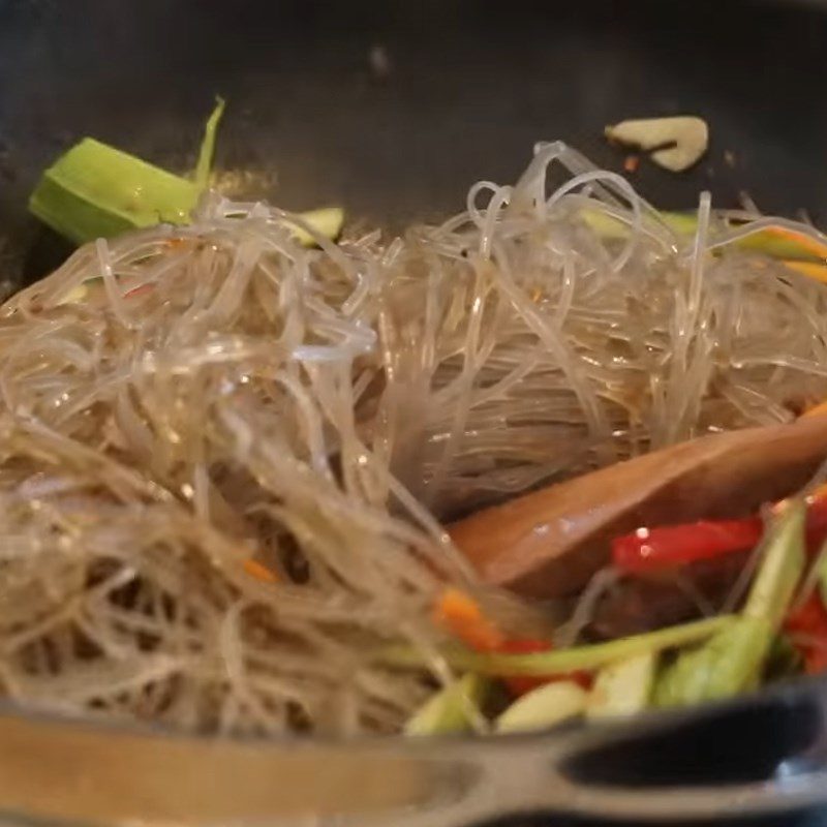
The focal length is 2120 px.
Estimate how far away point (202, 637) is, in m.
0.373
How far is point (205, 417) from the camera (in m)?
0.392
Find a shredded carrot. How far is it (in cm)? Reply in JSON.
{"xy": [466, 620], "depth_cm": 37.5}
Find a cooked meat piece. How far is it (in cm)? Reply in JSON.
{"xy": [666, 596], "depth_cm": 38.7}
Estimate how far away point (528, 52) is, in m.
0.492
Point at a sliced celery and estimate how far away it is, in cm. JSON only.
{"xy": [563, 655], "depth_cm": 36.9}
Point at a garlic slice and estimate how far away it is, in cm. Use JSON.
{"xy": [665, 139], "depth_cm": 49.2}
